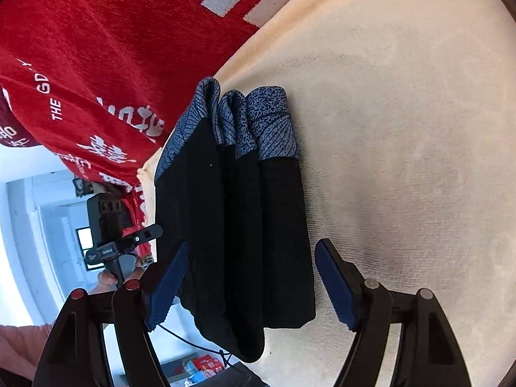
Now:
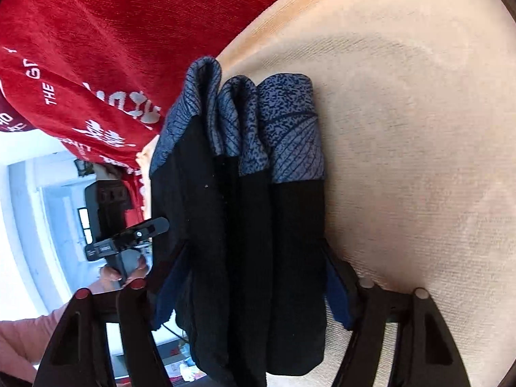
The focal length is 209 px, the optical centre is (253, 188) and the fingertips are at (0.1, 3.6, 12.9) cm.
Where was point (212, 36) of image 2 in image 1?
[209, 59]
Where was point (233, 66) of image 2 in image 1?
[227, 83]
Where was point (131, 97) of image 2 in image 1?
[139, 112]
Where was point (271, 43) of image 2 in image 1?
[254, 64]
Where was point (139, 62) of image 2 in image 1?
[150, 80]
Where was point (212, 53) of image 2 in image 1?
[209, 73]
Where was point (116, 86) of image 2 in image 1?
[126, 101]
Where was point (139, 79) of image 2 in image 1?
[148, 95]
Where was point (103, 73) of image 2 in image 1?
[116, 89]
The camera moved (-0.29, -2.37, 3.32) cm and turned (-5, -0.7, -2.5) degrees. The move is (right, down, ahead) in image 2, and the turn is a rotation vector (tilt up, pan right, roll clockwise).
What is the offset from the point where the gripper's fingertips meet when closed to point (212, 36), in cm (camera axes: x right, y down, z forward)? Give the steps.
In image 1: (209, 59)
Lens distortion: too large to triangulate
Depth by eye ≈ 13.0 cm
Right of the camera ≈ -3.2 cm
Down from the camera ≈ -12.0 cm
Offset = (right, down, depth) - fingertips = (-3.2, -12.0, 13.0) - (0.1, 3.6, 12.9) = (-3.3, -15.6, 0.1) cm
Between the fingers? no
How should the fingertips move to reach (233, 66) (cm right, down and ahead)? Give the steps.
In image 1: (227, 83)
Lens distortion: too large to triangulate
Depth by eye ≈ 15.3 cm
Right of the camera ≈ -1.6 cm
Down from the camera ≈ -10.2 cm
Offset = (right, down, depth) - fingertips = (-1.6, -10.2, 15.3) - (0.1, 3.6, 12.9) = (-1.7, -13.8, 2.4) cm
Between the fingers? no
